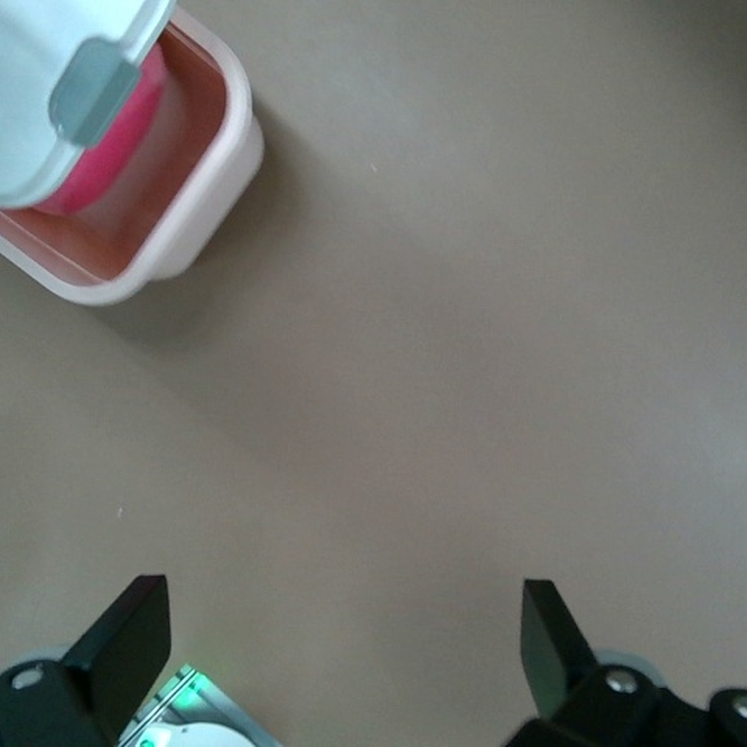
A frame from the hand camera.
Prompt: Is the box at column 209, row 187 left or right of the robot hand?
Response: left

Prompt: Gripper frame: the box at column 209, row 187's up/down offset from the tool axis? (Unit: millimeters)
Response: 169 up

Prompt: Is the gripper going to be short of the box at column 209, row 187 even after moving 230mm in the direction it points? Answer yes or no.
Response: yes

